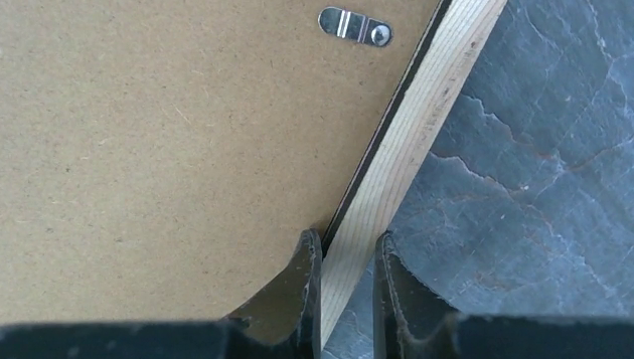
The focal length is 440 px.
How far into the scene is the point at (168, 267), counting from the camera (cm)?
approx. 15.6 centimeters

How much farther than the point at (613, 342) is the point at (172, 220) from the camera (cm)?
approx. 11.7 centimeters

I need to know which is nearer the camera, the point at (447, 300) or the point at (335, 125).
the point at (335, 125)

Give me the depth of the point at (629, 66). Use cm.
approx. 15.3 centimeters

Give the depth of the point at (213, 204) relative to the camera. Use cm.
approx. 14.7 centimeters

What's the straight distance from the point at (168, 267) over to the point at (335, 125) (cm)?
approx. 7.7 centimeters

